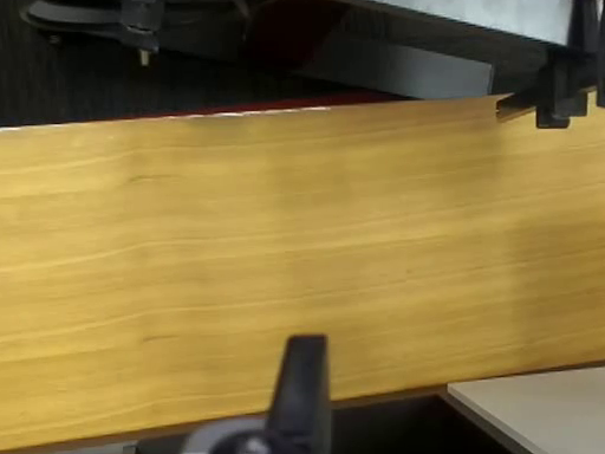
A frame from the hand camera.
which farther the spot at pixel (206, 365) or the spot at pixel (561, 72)	the spot at pixel (206, 365)
the spot at pixel (216, 109) depth from viewpoint	1.153 m
nearer item, the spot at pixel (80, 347) vs the spot at pixel (59, 40)	the spot at pixel (80, 347)
the spot at pixel (466, 371) observed depth	0.874 m
the spot at pixel (499, 332) camera distance	0.876 m
